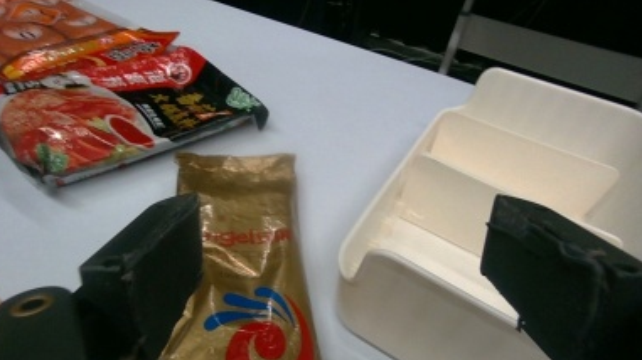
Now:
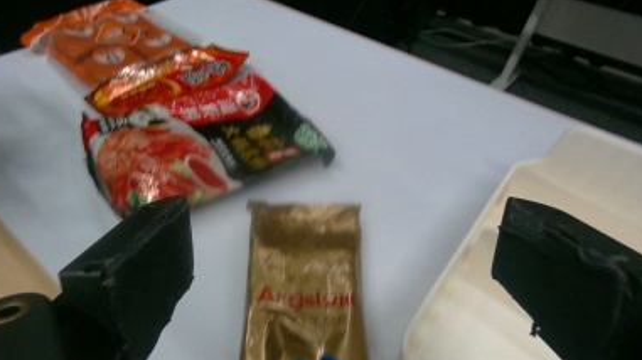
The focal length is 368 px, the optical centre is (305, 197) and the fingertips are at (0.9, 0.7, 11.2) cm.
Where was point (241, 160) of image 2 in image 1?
[170, 121]
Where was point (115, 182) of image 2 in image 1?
[21, 137]
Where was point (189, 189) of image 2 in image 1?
[110, 143]
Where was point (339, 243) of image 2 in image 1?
[273, 188]
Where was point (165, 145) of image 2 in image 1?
[83, 105]
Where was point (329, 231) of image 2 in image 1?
[263, 178]
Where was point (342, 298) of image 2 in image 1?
[277, 235]
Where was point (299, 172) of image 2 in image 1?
[231, 132]
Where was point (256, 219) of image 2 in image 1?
[185, 168]
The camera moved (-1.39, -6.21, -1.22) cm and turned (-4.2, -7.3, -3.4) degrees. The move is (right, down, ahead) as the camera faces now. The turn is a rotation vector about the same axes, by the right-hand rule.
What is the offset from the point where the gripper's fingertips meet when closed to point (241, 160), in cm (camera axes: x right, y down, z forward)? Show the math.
Same point in image 1: (170, 121)
Lens distortion: small
Corrected for the turn = (170, 121) rotated by (4.2, 7.3, 3.4) degrees = (224, 89)
Parallax in y = 89 − 160 = -71 px
Pixels from centre = 89 − 197 = -108 px
Depth = (focal length × move down − pixels from centre × move ahead) ÷ parallax = (368 × (-6.21) − (-108) × (-1.22)) ÷ (-71) = (-2285.28 − 131.76) ÷ (-71) = -2417.04 ÷ (-71) = 34.0 cm
Right of the camera = (x − centre x) × depth ÷ focal length = (241 − 305) × 34.0 ÷ 368 = -5.9 cm
Down from the camera = (y − centre y) × depth ÷ focal length = (160 − 197) × 34.0 ÷ 368 = -3.4 cm
Offset = (right, down, depth) − fingertips = (-5.9, -3.4, 34.0) − (0.9, 0.7, 11.2) = (-6.8, -4.1, 22.8) cm
If I closed now, would that point be between the fingertips? no
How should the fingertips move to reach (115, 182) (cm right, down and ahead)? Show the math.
Same point in image 1: (21, 137)
Lens distortion: small
Corrected for the turn = (21, 137) rotated by (4.2, 7.3, 3.4) degrees = (90, 101)
Parallax in y = 101 − 182 = -81 px
Pixels from centre = 101 − 197 = -96 px
Depth = (focal length × move down − pixels from centre × move ahead) ÷ parallax = (368 × (-6.21) − (-96) × (-1.22)) ÷ (-81) = (-2285.28 − 117.12) ÷ (-81) = -2402.4 ÷ (-81) = 29.7 cm
Right of the camera ≈ -15.5 cm
Down from the camera ≈ -1.3 cm
Offset = (right, down, depth) − fingertips = (-15.5, -1.3, 29.7) − (0.9, 0.7, 11.2) = (-16.4, -2.0, 18.5) cm
If I closed now, would that point be between the fingertips? no
